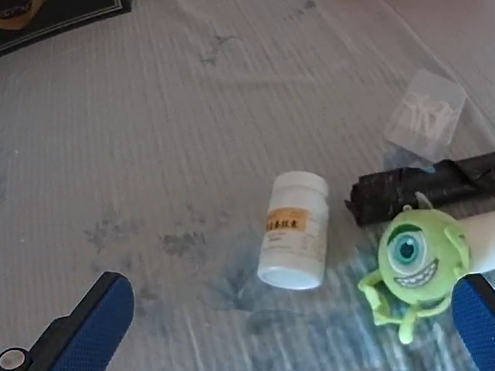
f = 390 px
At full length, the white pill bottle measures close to 8.5 cm.
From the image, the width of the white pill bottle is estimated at 4.2 cm.
